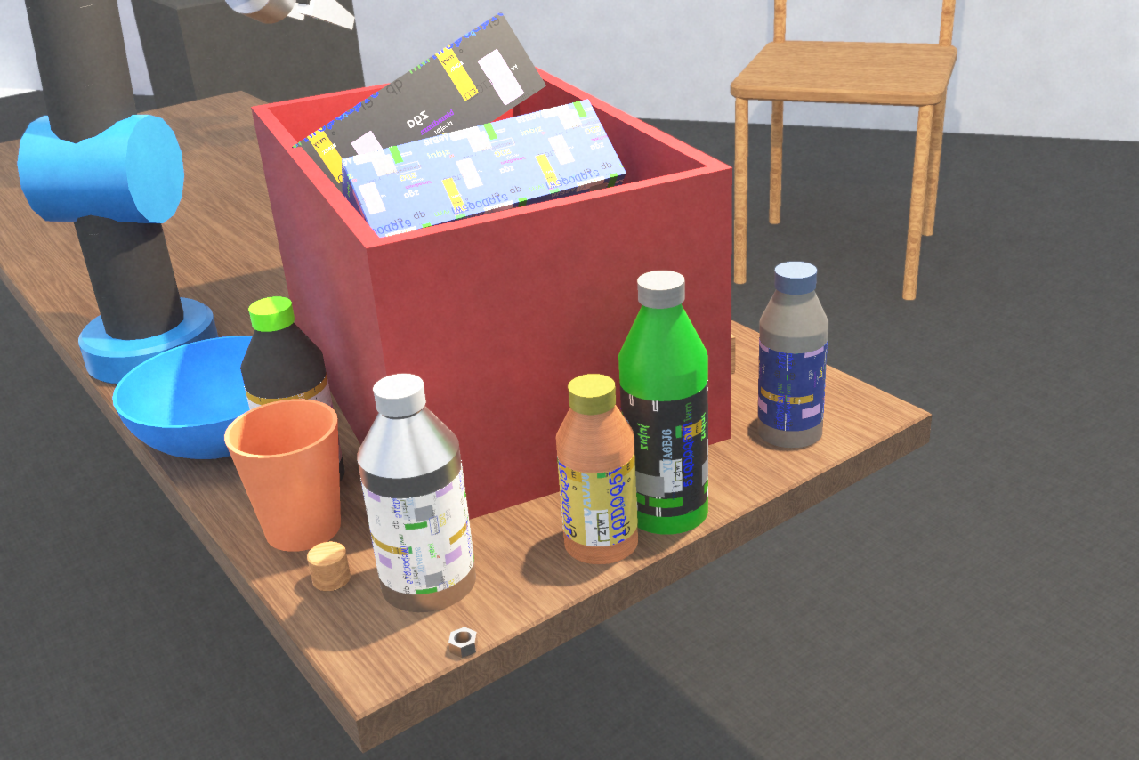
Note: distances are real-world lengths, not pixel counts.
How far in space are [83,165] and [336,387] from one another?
278 millimetres

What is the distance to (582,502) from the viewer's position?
74.3 centimetres

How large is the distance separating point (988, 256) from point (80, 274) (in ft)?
6.852

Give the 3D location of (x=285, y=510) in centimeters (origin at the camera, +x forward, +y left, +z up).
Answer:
(77.6, 19.3, -8.9)

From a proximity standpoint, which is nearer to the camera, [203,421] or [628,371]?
[628,371]

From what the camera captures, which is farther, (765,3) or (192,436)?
(765,3)

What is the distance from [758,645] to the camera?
1592mm

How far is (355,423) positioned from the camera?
91.4cm

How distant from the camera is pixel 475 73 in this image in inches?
35.88

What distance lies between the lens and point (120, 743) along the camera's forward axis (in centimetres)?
150.7

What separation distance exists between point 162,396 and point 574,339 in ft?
1.266

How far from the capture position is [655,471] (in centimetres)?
76.5

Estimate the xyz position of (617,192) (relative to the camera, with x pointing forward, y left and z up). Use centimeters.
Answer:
(75.6, -3.2, 12.4)

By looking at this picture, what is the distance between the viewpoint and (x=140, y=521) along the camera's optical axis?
6.402 ft

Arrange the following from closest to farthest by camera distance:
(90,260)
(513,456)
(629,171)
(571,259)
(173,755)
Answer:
(571,259) < (513,456) < (629,171) < (90,260) < (173,755)

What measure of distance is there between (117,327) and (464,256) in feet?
1.500

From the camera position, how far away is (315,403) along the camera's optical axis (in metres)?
0.807

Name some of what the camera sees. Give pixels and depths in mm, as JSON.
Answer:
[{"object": "bowl", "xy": [186, 397], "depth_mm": 970}]
